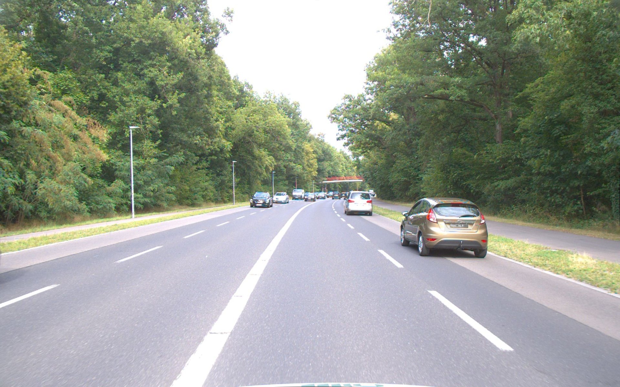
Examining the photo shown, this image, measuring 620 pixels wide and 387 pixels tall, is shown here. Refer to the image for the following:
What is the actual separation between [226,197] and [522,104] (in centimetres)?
4499

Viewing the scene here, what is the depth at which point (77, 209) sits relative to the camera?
1021 inches

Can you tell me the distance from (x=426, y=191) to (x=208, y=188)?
81.3 ft

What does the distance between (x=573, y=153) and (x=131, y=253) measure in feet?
71.9

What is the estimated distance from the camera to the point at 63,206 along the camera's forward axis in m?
24.6

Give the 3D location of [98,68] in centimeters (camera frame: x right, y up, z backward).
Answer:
(-1626, 875, -3909)

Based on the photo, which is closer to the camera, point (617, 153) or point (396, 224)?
point (617, 153)

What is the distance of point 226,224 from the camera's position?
80.6ft

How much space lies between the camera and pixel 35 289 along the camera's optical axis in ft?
26.0

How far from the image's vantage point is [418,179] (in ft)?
211

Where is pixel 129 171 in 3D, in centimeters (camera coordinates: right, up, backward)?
(-1268, 126, -3563)

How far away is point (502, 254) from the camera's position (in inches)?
548

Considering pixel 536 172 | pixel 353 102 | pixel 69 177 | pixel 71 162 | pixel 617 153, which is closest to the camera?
pixel 617 153

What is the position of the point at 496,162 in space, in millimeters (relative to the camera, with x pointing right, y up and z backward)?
(12050, 1773, -34632)

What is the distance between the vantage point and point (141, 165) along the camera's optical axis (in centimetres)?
3622

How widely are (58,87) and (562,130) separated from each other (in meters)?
29.4

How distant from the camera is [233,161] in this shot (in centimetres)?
7729

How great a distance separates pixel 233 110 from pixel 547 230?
61969mm

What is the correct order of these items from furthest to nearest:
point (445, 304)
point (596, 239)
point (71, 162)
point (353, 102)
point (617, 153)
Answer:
1. point (353, 102)
2. point (71, 162)
3. point (617, 153)
4. point (596, 239)
5. point (445, 304)

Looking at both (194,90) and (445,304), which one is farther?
(194,90)

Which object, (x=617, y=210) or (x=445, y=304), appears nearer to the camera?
(x=445, y=304)

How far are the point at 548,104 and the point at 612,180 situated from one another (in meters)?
5.82

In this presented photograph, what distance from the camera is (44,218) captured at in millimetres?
26448
